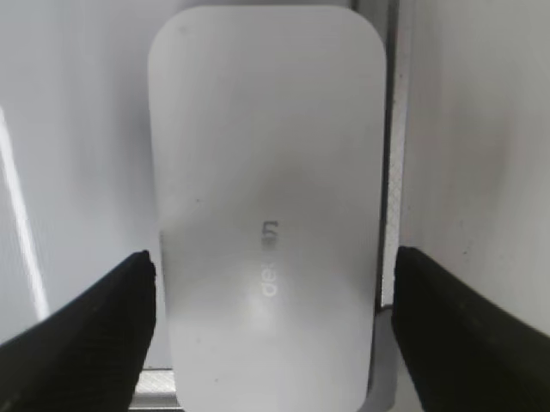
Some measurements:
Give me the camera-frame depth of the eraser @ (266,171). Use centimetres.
11.1 centimetres
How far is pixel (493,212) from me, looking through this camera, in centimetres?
15.5 centimetres
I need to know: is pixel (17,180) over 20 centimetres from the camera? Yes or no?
No
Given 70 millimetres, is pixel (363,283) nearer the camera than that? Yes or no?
No
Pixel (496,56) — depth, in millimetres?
141 millimetres
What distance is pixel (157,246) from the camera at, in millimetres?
152 millimetres
